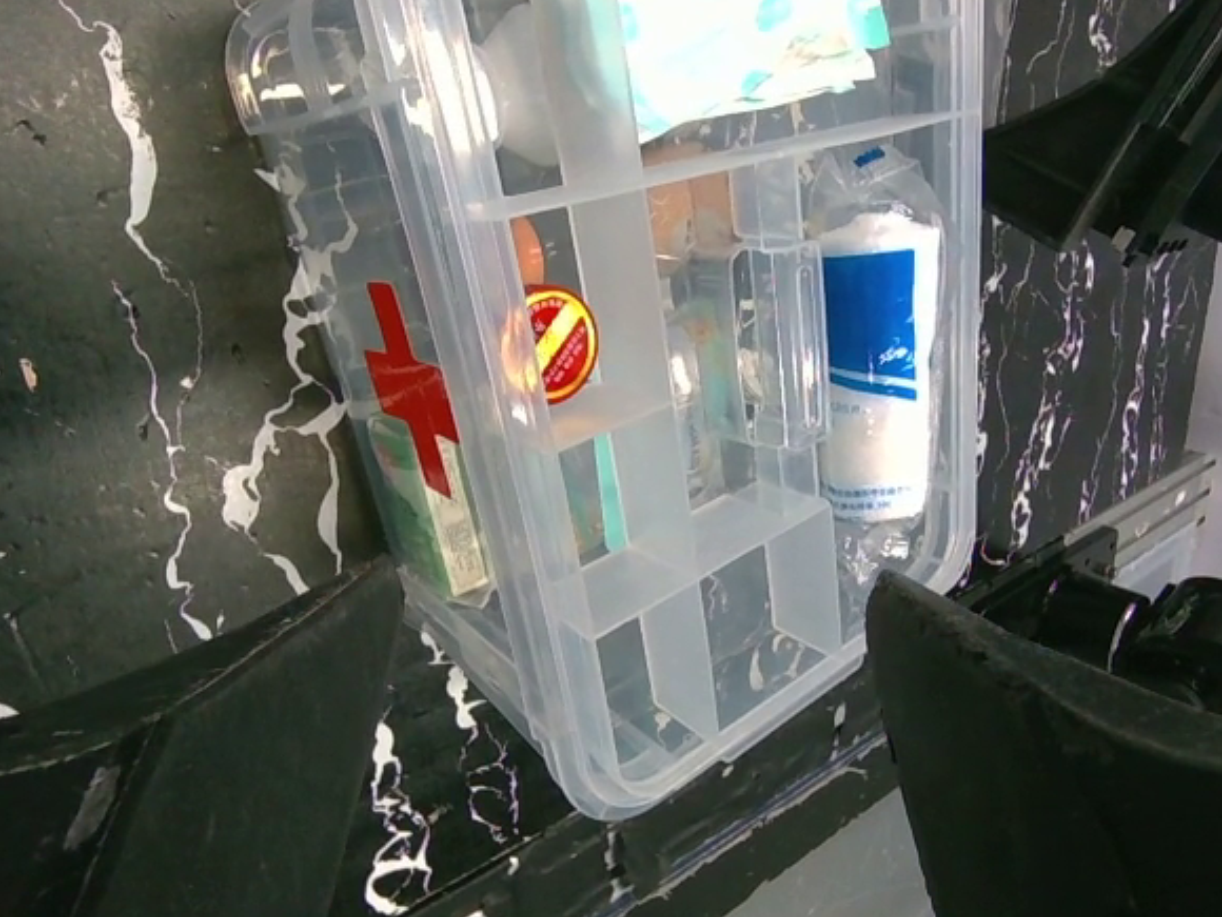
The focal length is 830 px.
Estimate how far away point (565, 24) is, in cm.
14.9
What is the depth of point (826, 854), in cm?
51.7
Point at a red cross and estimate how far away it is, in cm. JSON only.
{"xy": [411, 391], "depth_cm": 20.8}
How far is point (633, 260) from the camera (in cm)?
16.7
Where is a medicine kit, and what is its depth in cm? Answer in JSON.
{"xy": [637, 226], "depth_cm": 16.6}
